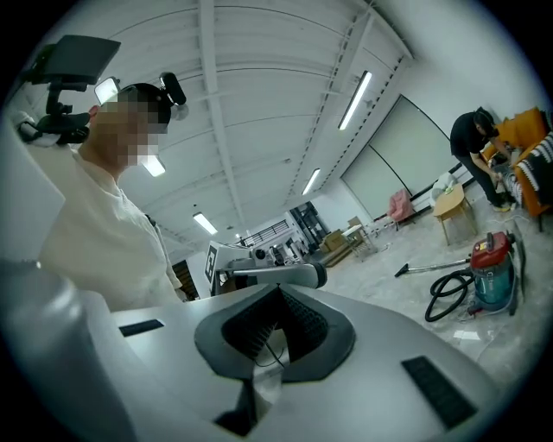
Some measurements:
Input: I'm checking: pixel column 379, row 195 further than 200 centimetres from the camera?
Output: Yes.
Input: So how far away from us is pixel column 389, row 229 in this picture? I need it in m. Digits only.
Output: 3.330
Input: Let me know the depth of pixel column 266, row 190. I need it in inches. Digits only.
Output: 138.1
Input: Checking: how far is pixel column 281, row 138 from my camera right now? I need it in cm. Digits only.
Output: 217.9
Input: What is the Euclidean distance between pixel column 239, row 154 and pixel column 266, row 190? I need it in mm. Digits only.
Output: 1524
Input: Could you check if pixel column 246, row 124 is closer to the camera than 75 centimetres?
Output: No.
